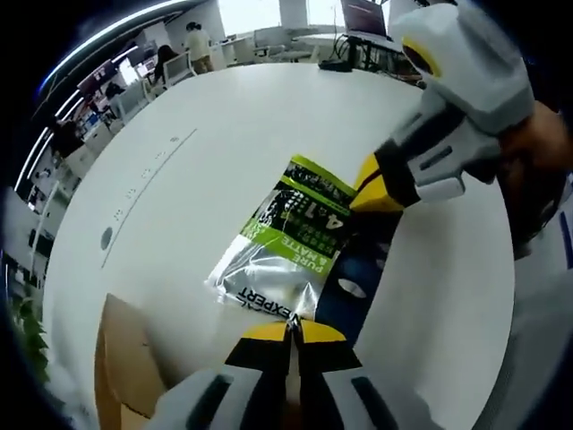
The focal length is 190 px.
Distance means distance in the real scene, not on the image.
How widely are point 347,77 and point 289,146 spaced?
0.343 meters

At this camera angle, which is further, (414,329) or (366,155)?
(366,155)

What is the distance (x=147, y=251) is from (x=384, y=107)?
17.20 inches

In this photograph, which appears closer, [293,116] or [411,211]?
[411,211]

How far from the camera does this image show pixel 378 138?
220 mm

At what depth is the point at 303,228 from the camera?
159 millimetres

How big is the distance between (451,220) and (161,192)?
368mm

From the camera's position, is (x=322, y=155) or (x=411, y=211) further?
(x=322, y=155)

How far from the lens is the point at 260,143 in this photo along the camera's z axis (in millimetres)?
225

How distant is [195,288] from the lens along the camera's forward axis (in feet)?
0.496

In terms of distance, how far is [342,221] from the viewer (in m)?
0.161

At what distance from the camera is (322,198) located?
167mm

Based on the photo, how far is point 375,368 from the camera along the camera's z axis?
0.111m

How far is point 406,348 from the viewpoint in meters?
0.115

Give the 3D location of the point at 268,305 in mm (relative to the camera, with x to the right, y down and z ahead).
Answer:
(-19, 51, 125)

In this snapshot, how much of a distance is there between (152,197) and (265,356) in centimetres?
25.7

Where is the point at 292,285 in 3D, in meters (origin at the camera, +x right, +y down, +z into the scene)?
(-0.002, 0.036, 0.130)

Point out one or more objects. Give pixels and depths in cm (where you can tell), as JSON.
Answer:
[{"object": "pouch", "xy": [285, 245], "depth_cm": 15.5}, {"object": "white worktop", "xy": [225, 125], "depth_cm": 26.0}, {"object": "cardboard box", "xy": [124, 367]}]
